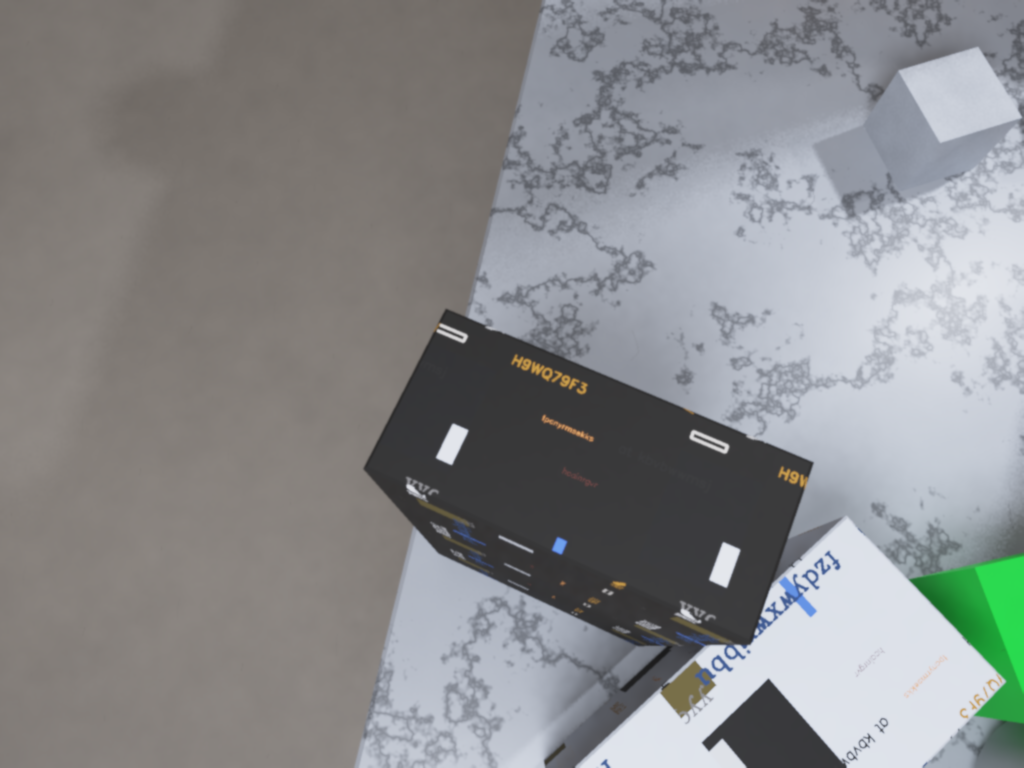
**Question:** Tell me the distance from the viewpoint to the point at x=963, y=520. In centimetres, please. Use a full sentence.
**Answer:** From where the picture was taken, the point at x=963, y=520 is about 32.9 centimetres away.

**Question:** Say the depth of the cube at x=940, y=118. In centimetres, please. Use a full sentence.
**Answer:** Relative to the camera, the cube at x=940, y=118 sits at a depth of 34.3 centimetres.

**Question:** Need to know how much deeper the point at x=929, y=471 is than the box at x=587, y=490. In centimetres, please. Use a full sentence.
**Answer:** The distance from the camera to the point at x=929, y=471 exceeds that to the box at x=587, y=490 by 16.7 centimetres.

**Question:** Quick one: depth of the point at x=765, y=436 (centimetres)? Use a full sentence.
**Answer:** From the lens, the point at x=765, y=436 is about 34.1 centimetres away.

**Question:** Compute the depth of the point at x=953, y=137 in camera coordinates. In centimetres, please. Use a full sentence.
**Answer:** The point at x=953, y=137 has a depth from the camera of 34.0 centimetres.

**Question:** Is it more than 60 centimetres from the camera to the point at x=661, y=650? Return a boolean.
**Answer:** False

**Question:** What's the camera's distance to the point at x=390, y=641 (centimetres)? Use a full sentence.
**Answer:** The depth at the point at x=390, y=641 is 31.7 centimetres.

